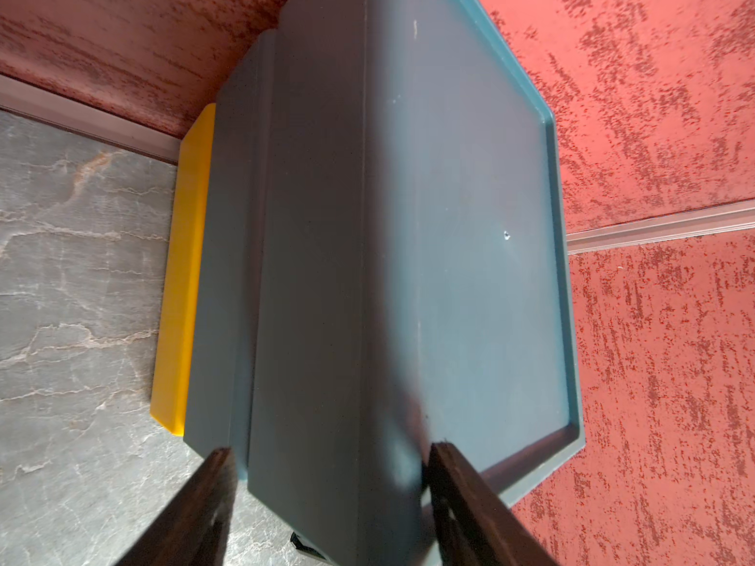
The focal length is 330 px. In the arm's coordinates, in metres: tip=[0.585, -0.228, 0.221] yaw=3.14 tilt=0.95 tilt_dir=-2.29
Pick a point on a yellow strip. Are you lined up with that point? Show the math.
Yellow strip: at (173, 382)
Going straight down, the gripper lands at: (332, 460)
Error right in the image ≈ -0.002 m
Error up in the image ≈ 0.010 m
Image right, in the arm's axes = (cos(yaw), sin(yaw)) = (cos(3.14), sin(3.14)) = (-1.000, 0.002)
Image up, in the arm's axes = (-sin(yaw), cos(yaw)) = (-0.002, -1.000)
Move = error right × image right + error up × image up = -0.002 × (-1.000, 0.002) + 0.010 × (-0.002, -1.000) = (0.002, -0.010) m
Goal = tip + move = (0.585, -0.228) + (0.002, -0.010) = (0.587, -0.238) m
Distance to move = √(0.002² + (-0.010)²) = 0.010 m
Lined up (within 0.02 m)? 0.010 < 0.02, so yes
